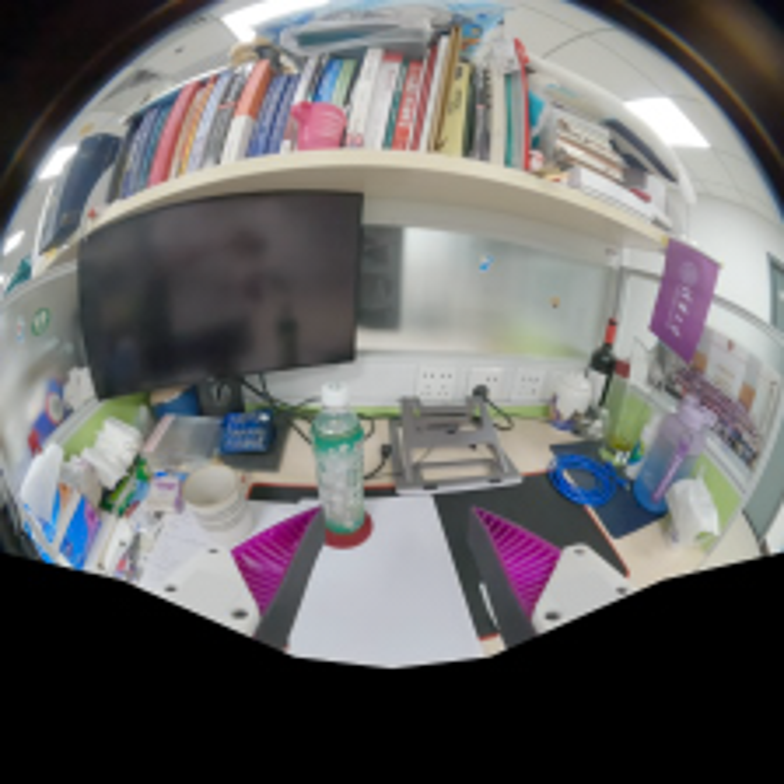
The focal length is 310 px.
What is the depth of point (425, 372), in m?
0.653
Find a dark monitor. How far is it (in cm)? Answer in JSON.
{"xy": [225, 288], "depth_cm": 43.0}
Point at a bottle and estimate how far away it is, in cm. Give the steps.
Pixel: (337, 435)
Endpoints: (316, 458), (362, 458)
Apparent span = 362 - 316 = 46 px
Real span ~ 5.1 cm
Depth = focal length * real span / apparent span = 310 * 5.1 / 46 = 34.4 cm
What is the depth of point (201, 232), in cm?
36.7
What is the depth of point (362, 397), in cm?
67.6
